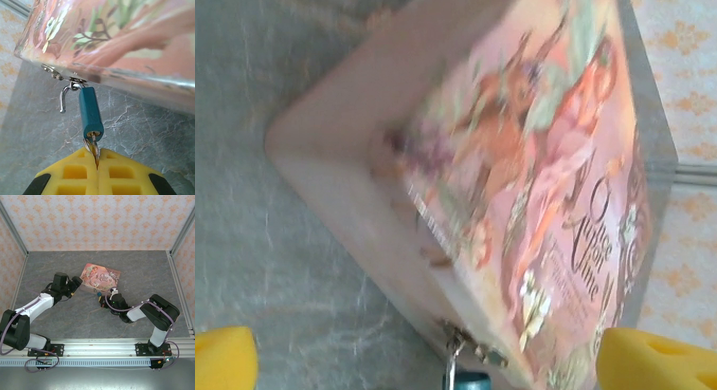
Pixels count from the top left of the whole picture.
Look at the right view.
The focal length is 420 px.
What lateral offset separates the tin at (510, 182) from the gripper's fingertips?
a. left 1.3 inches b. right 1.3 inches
b.
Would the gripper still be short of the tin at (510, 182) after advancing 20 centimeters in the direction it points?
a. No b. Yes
a.
